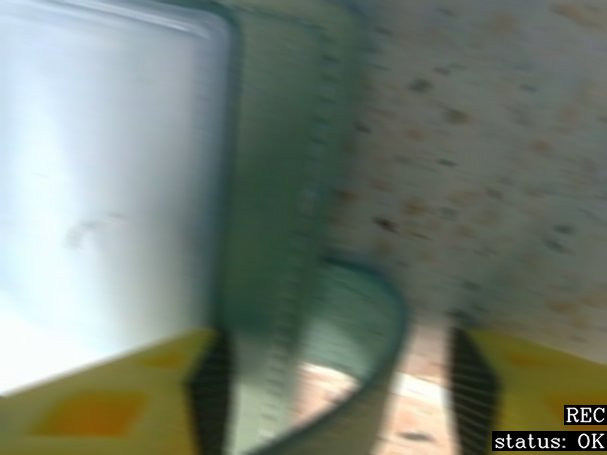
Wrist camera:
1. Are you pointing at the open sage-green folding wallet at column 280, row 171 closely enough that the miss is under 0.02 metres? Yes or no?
no
